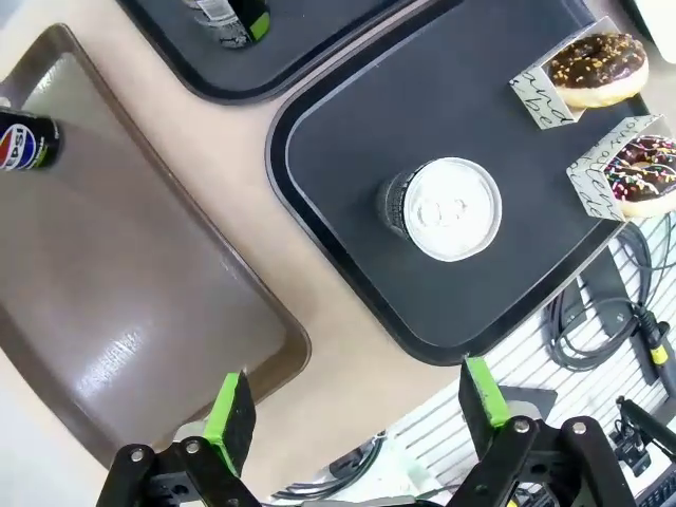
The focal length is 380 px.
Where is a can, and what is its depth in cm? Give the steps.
Pixel: (445, 205)
Opposite edges: (424, 165), (461, 259)
Size in the image = √((461 - 424)² + (259 - 165)²) = 101 px
Real size ≈ 5.2 cm
Distance = focal length × real size / size in the image = 380 × 5.2 / 101 = 19.6 cm
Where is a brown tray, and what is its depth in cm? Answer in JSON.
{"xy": [132, 306], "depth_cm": 30.2}
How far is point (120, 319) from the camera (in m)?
0.30
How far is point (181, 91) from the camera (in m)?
0.27
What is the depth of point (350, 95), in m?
0.28
